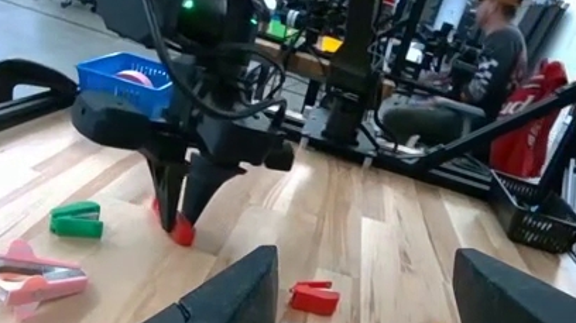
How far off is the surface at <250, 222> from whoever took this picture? roughly 19.9 in
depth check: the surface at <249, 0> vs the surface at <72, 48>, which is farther the surface at <72, 48>
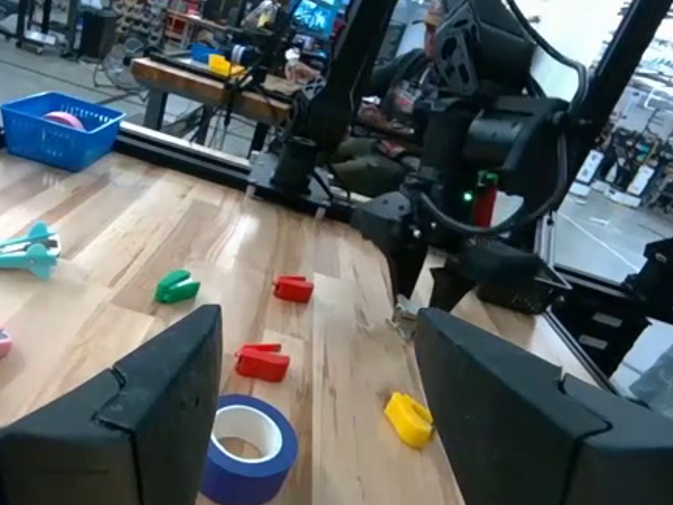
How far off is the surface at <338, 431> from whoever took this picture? roughly 14.3 in
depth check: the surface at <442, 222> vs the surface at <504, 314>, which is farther the surface at <504, 314>
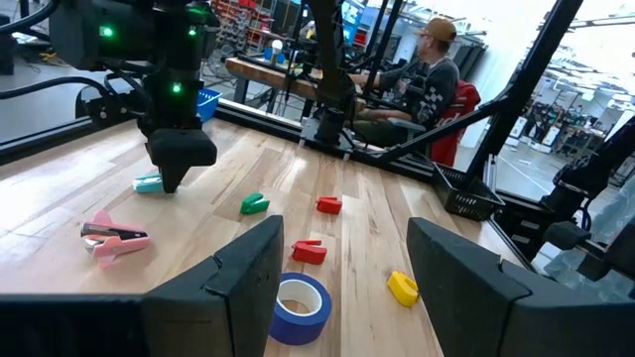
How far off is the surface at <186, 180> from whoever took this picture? roughly 18.9 in
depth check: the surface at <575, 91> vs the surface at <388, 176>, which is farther the surface at <575, 91>
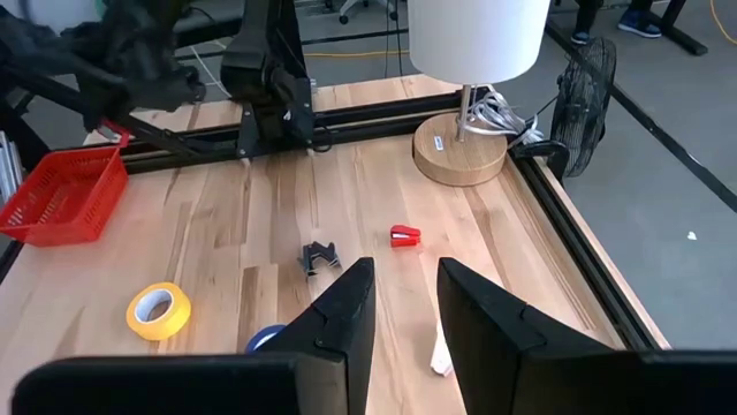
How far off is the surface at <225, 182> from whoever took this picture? roughly 23.5 in
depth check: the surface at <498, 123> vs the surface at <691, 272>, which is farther the surface at <691, 272>
